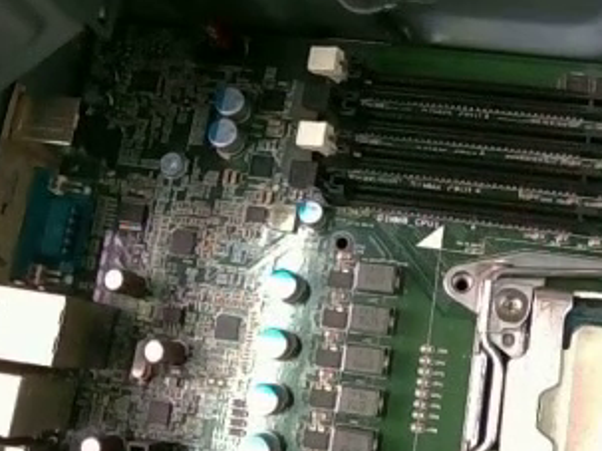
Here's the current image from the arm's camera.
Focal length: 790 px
(1) Guess how far the green motherboard at pixel x=378, y=344 is from the lens.
Solution: It's 7.8 inches away.
(2) Camera-to-silvery cpu cover at pixel x=529, y=316 range?
Solution: 7.4 inches, roughly.
(3) If I'm looking through this camera, how far away is the surface at x=408, y=412?
Solution: Its depth is about 7.7 inches.
(4) The surface at x=195, y=414 — depth?
Solution: I'd estimate 8.1 inches.
(5) What distance separates the surface at x=481, y=438 from the camera?
Solution: Maybe 7.3 inches.
(6) Please tell me the depth of the surface at x=545, y=62 as seen from the camera.
Solution: That's 8.1 inches.
(7) How much distance lies between the surface at x=481, y=438 and the surface at x=247, y=440, point to point?
Solution: About 2.2 inches apart.
